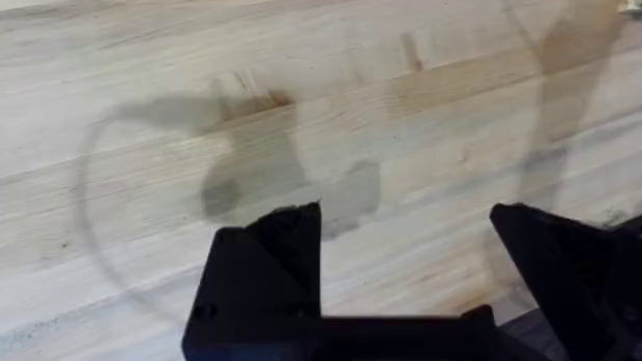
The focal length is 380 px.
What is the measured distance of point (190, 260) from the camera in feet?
1.294

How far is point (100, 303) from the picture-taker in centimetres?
37.4

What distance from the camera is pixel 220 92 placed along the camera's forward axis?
386 mm

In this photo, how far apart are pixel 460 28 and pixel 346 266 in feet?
1.038

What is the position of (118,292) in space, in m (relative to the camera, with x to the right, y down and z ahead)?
(-0.203, 0.113, 0.378)

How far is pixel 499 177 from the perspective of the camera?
49.3 centimetres

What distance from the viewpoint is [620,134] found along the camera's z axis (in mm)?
545

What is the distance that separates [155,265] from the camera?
38.5 cm

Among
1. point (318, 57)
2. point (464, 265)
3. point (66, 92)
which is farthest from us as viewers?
point (464, 265)

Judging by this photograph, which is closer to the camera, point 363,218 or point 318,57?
point 318,57

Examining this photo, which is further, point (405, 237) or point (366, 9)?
point (405, 237)

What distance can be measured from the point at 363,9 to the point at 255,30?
12.4 centimetres

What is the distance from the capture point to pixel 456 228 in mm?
482

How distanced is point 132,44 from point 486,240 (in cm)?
47.0

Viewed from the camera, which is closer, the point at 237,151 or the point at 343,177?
the point at 237,151

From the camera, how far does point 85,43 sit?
0.349m

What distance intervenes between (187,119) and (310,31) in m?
0.159

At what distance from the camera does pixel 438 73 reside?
454mm

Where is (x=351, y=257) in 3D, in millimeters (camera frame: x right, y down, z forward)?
(36, 91, 445)

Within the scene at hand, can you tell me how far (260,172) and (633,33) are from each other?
1.826ft

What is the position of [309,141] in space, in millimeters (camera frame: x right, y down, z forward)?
(-13, -43, 417)

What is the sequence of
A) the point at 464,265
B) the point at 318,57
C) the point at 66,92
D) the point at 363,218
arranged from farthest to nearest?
the point at 464,265 > the point at 363,218 > the point at 318,57 > the point at 66,92

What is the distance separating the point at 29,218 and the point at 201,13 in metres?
0.253
